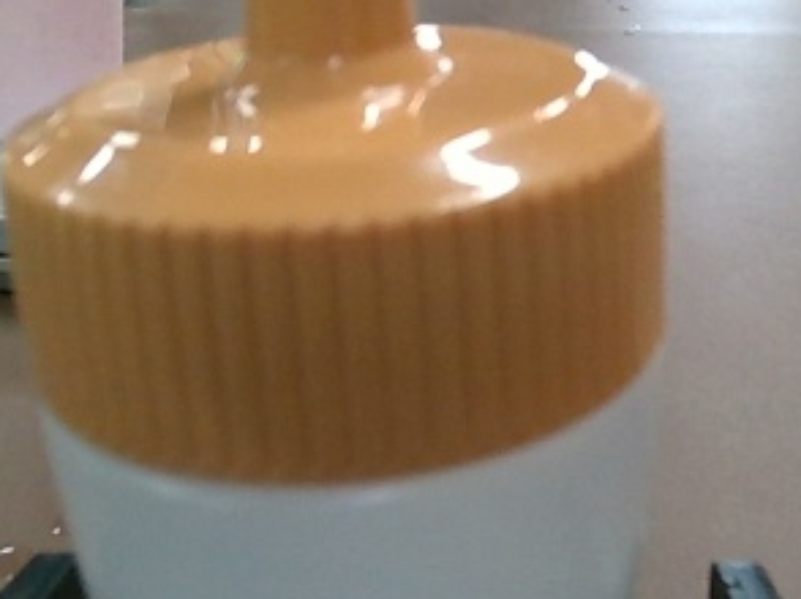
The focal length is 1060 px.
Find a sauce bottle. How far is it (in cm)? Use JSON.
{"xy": [350, 439], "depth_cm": 8.2}
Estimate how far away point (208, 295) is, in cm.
7.7
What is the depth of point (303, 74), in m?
0.09
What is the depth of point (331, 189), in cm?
7.9
